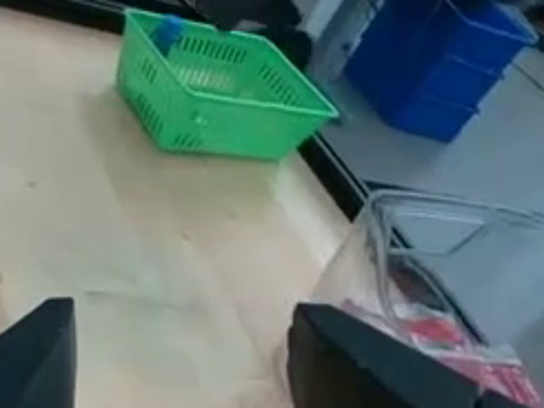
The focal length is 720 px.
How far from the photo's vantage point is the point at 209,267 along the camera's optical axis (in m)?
0.439

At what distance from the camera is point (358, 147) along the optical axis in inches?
116.81

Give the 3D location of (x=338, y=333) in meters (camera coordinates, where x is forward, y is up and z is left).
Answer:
(0.095, -0.016, -0.008)

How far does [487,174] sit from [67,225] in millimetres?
3230

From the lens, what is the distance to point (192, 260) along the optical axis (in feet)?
1.429

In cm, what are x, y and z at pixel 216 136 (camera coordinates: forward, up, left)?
(52.9, 4.9, 4.2)

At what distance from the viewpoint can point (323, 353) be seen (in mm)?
95

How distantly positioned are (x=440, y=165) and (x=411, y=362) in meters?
3.249

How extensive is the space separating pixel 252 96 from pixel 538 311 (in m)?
2.240

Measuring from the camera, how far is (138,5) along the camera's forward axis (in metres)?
0.677

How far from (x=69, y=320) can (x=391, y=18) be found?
11.027 ft

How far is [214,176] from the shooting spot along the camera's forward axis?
526mm

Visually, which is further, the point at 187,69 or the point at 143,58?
the point at 187,69

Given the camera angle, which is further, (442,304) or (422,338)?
(442,304)

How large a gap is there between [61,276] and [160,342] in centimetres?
6.2

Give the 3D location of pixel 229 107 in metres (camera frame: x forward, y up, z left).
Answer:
(0.511, 0.068, 0.031)

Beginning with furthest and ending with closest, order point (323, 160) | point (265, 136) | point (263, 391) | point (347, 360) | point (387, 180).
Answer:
point (387, 180) → point (323, 160) → point (265, 136) → point (263, 391) → point (347, 360)

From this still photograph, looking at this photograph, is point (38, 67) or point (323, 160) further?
point (323, 160)

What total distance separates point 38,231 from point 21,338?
31.0 centimetres

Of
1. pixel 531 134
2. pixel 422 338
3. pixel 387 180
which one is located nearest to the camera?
pixel 422 338

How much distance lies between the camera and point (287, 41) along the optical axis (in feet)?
2.344

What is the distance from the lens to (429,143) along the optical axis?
340.6 cm

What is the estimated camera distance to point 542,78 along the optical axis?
17.150 ft
